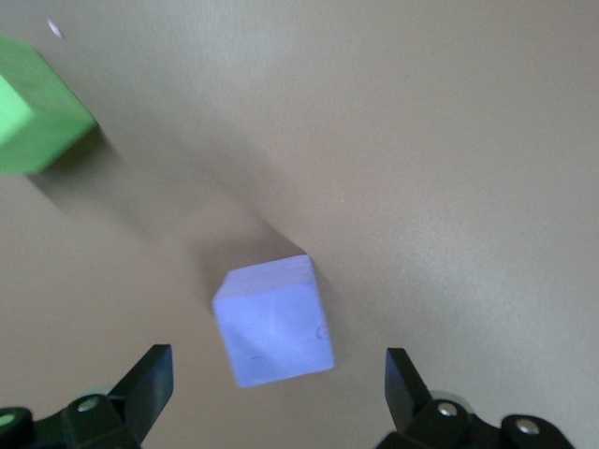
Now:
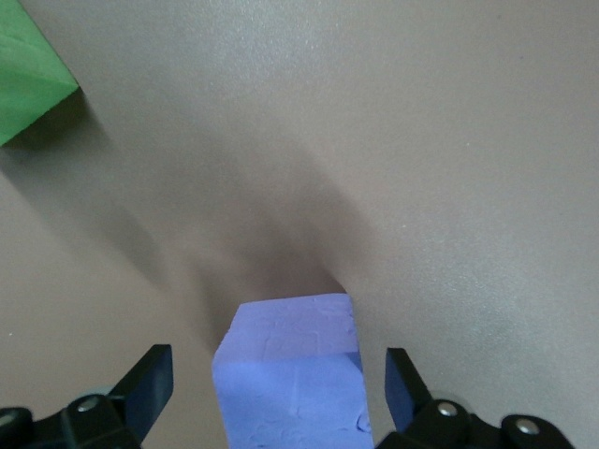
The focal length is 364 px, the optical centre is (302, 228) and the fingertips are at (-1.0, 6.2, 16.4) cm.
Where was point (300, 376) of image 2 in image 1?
[275, 303]
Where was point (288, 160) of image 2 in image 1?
[254, 160]
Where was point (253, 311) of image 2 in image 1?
[239, 273]
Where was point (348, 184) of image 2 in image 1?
[299, 174]
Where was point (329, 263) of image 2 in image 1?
[292, 234]
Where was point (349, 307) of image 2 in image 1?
[308, 261]
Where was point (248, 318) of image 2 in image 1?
[236, 277]
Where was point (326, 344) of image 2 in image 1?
[290, 281]
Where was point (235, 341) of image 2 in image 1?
[228, 289]
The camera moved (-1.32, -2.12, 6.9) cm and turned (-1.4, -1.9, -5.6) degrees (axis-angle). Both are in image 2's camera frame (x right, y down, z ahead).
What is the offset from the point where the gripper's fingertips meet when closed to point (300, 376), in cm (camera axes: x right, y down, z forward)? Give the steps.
Same point in image 1: (275, 303)
Lens distortion: small
Without the rotation = (275, 303) rotated by (1.4, 1.9, 5.6) degrees = (280, 291)
Shift in y = 291 - 376 = -85 px
Pixels from centre = 291 - 228 = 63 px
Depth = (focal length · move down - pixels from centre · move ahead) / shift = (364 · (-2.12) - 63 · 6.9) / (-85) = (-771.68 - 434.7) / (-85) = -1206.38 / (-85) = 14.2 cm
Right of the camera = (x - centre x) · depth / focal length = (300 - 302) · 14.2 / 364 = -0.1 cm
Down from the camera = (y - centre y) · depth / focal length = (376 - 228) · 14.2 / 364 = 5.8 cm
From the fingertips = (right, down, depth) - fingertips = (-0.1, 5.8, 14.2) - (-1.0, 6.2, 16.4) = (0.9, -0.4, -2.2) cm
Between the fingers? yes
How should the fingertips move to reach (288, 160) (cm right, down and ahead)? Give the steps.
Same point in image 1: (254, 160)
Lens distortion: small
Without the rotation = (254, 160) rotated by (1.4, 1.9, 5.6) degrees = (273, 147)
Shift in x = 273 - 288 = -15 px
Pixels from centre = 273 - 302 = -29 px
Depth = (focal length · move right - pixels from centre · move ahead) / shift = (364 · (-1.32) - (-29) · 6.9) / (-15) = (-480.48 - (-200.1)) / (-15) = -280.38 / (-15) = 18.7 cm
Right of the camera = (x - centre x) · depth / focal length = (288 - 302) · 18.7 / 364 = -0.7 cm
Down from the camera = (y - centre y) · depth / focal length = (160 - 228) · 18.7 / 364 = -3.5 cm
From the fingertips = (right, down, depth) - fingertips = (-0.7, -3.5, 18.7) - (-1.0, 6.2, 16.4) = (0.3, -9.7, 2.3) cm
Between the fingers? no
